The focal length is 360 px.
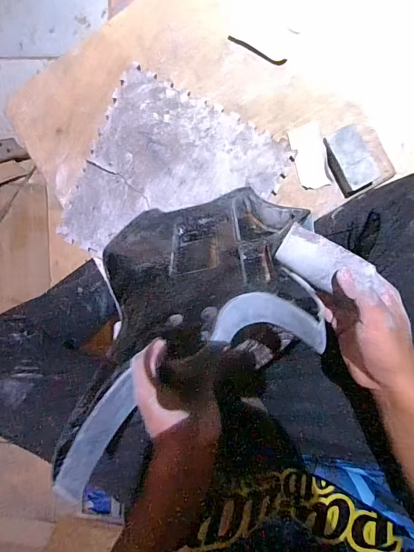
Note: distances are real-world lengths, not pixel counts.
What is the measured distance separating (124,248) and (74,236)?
164mm

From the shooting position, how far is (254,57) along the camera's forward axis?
56.3 centimetres

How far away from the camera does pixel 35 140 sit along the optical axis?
0.609 meters

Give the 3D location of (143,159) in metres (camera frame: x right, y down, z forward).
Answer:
(-0.105, -0.193, 0.592)

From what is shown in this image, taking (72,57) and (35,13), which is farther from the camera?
(35,13)

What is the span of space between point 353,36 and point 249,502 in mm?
1030

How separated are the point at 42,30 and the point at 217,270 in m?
0.970

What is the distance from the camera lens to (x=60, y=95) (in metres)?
0.591

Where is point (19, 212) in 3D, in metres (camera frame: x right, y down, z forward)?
(-0.544, -0.185, 1.038)

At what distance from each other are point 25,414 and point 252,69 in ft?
1.982

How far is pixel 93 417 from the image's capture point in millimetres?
311

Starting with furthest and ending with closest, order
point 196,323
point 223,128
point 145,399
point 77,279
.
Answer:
point 77,279
point 223,128
point 196,323
point 145,399

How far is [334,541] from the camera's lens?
329mm

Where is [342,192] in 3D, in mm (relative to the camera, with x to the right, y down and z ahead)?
(219, -134, 578)

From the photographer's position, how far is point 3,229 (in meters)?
1.044

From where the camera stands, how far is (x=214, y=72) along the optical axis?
1.869 feet

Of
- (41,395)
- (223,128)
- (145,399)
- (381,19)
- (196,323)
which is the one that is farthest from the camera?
(381,19)

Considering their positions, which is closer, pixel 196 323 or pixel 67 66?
pixel 196 323

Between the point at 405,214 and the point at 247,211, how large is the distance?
0.716 ft

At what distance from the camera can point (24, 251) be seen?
105.6 centimetres

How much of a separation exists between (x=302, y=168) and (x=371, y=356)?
35.4 centimetres

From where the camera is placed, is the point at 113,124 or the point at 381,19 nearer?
the point at 113,124

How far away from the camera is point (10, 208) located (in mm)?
1031
